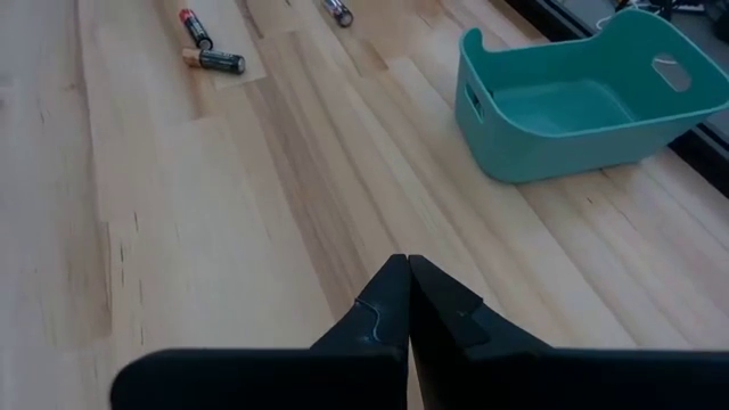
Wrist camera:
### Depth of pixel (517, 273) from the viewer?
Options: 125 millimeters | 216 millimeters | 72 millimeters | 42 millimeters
216 millimeters

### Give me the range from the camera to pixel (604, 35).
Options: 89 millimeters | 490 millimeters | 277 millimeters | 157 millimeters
277 millimeters

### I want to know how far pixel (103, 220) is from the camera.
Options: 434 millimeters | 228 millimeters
228 millimeters

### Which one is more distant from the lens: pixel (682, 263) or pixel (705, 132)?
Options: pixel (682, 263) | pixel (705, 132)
pixel (705, 132)

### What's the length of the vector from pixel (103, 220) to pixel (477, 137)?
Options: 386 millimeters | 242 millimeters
242 millimeters

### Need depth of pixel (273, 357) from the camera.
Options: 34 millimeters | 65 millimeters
34 millimeters

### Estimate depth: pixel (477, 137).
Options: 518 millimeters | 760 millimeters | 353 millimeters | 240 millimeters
240 millimeters

